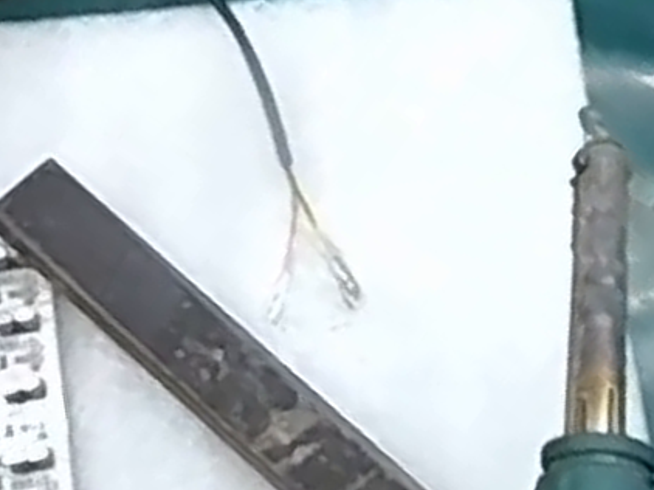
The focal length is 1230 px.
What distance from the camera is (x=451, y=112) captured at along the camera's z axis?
442 mm

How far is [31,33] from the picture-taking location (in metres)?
0.455

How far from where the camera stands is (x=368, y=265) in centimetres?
43.2

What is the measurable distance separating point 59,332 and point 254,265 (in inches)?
2.79

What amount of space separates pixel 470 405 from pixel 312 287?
0.068 metres

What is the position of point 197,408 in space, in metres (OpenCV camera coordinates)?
(-0.042, 0.053, 0.400)

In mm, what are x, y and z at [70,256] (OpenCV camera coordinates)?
(-86, 4, 414)

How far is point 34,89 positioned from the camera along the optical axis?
45.1cm

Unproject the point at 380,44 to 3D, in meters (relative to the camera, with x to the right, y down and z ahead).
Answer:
(0.020, -0.073, 0.450)

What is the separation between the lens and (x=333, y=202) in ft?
1.428

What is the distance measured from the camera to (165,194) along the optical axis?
438 millimetres

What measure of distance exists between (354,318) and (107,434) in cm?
9.2

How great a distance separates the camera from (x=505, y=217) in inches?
17.10

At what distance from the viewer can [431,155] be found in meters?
0.438

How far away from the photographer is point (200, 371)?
40.1cm

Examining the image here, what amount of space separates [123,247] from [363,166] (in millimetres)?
90

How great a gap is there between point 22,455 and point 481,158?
0.188 m

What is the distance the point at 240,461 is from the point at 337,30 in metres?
0.159
